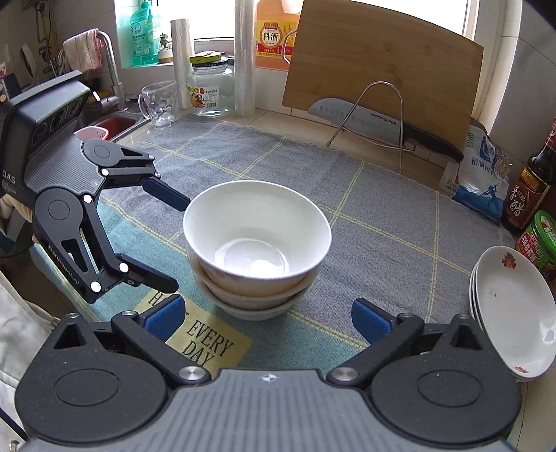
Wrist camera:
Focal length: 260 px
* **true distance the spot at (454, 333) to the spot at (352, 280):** 20.5 centimeters
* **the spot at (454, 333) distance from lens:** 6.6 centimeters
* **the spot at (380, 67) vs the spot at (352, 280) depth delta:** 8.6 centimeters
